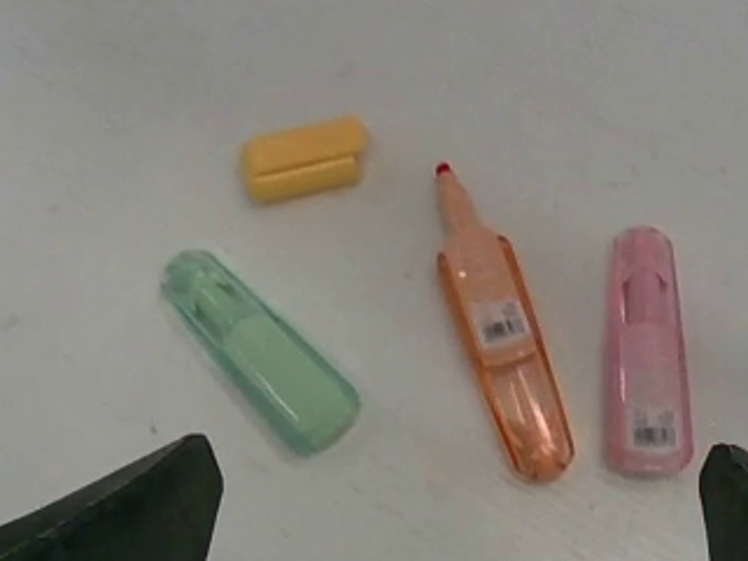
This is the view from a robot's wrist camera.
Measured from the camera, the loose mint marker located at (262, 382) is 296 mm away.
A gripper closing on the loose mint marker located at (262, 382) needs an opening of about 25 mm.
